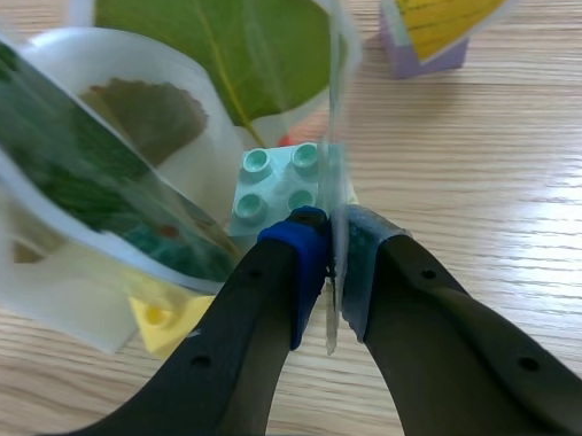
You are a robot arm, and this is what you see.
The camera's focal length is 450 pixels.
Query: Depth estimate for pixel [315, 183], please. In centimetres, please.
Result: 13.7 centimetres.
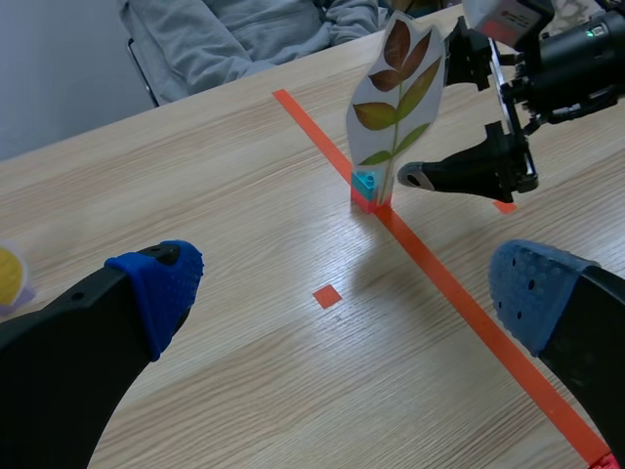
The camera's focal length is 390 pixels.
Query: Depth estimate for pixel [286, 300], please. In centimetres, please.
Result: 35.6 centimetres.
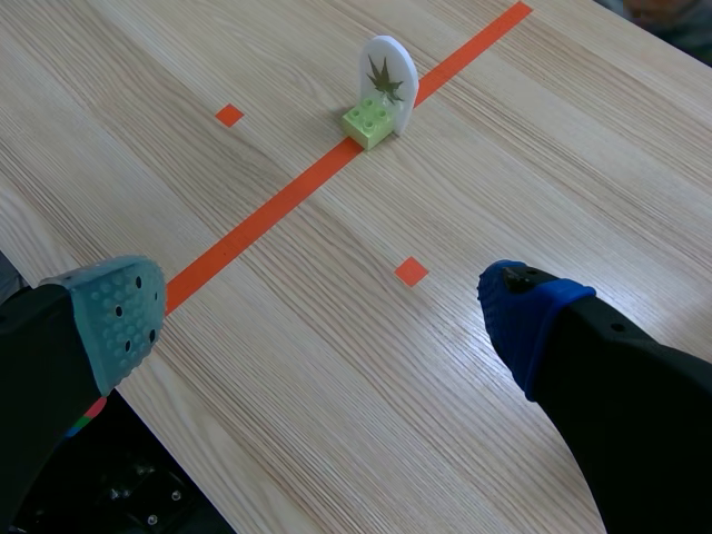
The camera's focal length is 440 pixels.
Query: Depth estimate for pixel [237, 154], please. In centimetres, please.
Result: 37.5 centimetres.
